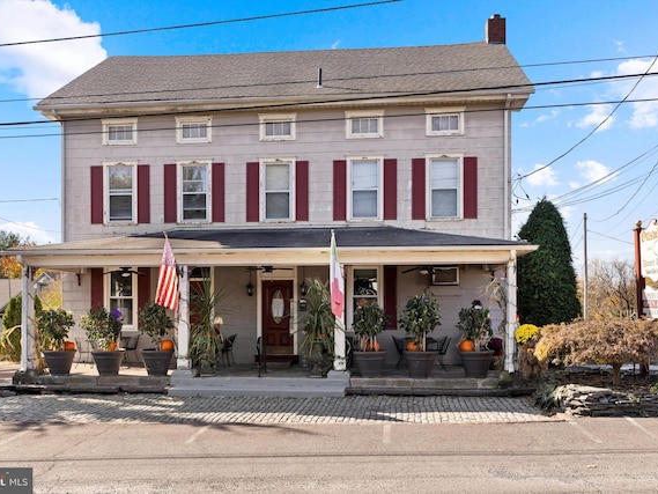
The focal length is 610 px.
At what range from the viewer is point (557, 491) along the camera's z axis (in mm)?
6090

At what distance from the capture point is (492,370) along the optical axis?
13.4 meters

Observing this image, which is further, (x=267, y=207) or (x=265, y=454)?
(x=267, y=207)

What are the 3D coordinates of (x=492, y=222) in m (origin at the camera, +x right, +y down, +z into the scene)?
(3.90, -0.58, 14.71)

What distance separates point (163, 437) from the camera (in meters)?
8.52

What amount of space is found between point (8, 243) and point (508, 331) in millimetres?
48735

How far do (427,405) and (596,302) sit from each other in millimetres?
27552

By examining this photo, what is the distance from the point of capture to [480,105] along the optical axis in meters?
14.8

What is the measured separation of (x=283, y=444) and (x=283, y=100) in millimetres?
9310

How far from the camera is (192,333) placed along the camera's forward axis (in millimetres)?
12729

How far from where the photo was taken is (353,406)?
1077cm

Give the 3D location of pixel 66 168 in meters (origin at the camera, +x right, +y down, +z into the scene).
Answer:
(-6.72, -2.01, 15.62)

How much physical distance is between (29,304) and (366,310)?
7169mm

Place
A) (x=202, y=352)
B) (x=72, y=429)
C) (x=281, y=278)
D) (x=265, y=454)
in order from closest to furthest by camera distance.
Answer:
1. (x=265, y=454)
2. (x=72, y=429)
3. (x=202, y=352)
4. (x=281, y=278)

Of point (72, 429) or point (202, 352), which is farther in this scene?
point (202, 352)

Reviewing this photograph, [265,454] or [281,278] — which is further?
[281,278]

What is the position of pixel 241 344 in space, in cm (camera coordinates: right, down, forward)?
(-218, 241, 1518)

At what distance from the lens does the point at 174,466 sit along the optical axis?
23.1 ft

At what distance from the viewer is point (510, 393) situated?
459 inches

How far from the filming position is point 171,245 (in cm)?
1313

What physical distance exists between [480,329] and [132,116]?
954cm

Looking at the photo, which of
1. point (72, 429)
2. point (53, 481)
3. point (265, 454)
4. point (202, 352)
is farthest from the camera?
point (202, 352)

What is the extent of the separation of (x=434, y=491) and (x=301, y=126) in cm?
1078
